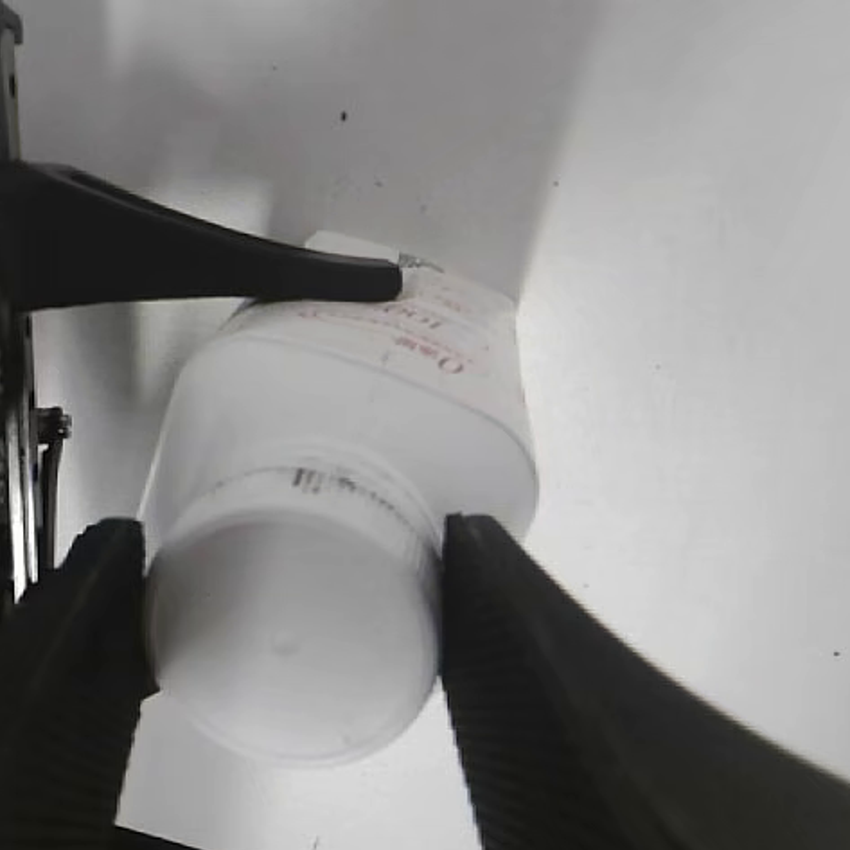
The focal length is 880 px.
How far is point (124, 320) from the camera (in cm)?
22.3
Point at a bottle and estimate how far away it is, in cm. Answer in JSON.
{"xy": [331, 426], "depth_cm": 11.7}
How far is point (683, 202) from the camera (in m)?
0.190
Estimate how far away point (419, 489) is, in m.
0.116
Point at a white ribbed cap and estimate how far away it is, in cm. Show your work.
Pixel: (292, 610)
Endpoints: (292, 466), (292, 762)
Apparent span = 762 - 466 = 296 px
Real span ~ 3.6 cm
Distance from the camera = focal length * real span / apparent span = 880 * 3.6 / 296 = 10.7 cm
